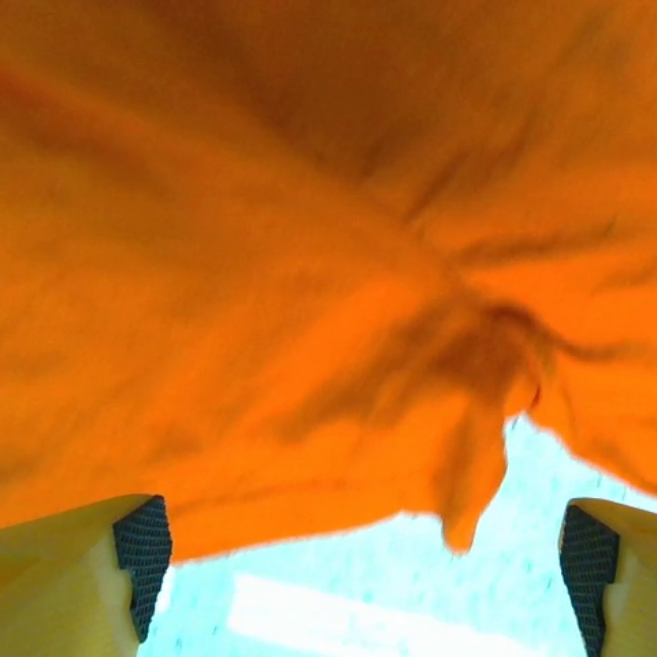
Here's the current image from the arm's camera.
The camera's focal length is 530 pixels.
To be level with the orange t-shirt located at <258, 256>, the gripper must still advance 69 mm.
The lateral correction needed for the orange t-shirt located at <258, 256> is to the left.
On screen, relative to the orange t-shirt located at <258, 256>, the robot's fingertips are lower.
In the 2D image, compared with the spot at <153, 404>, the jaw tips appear lower.
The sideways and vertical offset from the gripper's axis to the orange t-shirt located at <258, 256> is 28 mm left and 24 mm up.
